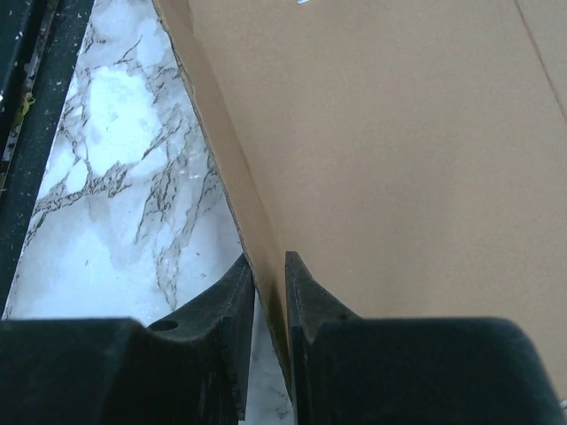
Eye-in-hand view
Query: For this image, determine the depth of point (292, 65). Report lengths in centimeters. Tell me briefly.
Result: 18.8 centimeters, roughly.
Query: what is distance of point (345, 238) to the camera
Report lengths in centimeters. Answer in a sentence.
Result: Its depth is about 18.1 centimeters.
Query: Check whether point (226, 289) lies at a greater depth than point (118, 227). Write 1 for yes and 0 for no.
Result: 0
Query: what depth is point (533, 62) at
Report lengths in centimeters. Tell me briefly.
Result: Approximately 19.5 centimeters.
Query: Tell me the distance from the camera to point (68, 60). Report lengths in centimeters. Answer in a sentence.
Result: Point (68, 60) sits about 19.4 centimeters away.
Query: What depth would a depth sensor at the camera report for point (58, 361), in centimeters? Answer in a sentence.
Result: The camera is 3.1 centimeters from point (58, 361).
